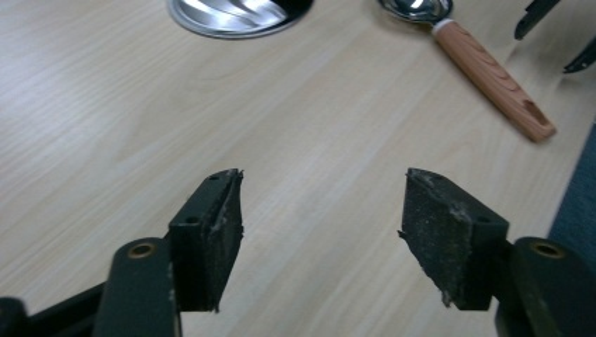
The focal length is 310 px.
(1) Determine whether pixel column 180, row 150 is located at a distance greater than 20 inches from the camera. Write 1 for yes and 0 for no.
Solution: 0
(2) Let me know the depth of pixel column 405, row 30.
Solution: Roughly 11.6 inches.
(3) For pixel column 197, row 28 and the handle seen at column 492, row 75, whose distance to the camera is larger?
Solution: Pixel column 197, row 28.
(4) How far is pixel column 170, row 113 from where the picture was taken?
Solution: Roughly 9.1 inches.
(5) Give me the depth of pixel column 519, row 16.
Solution: Roughly 12.3 inches.
(6) Does pixel column 155, row 111 fall at a range of less than 4 inches from the camera? Write 1 for yes and 0 for no.
Solution: 0
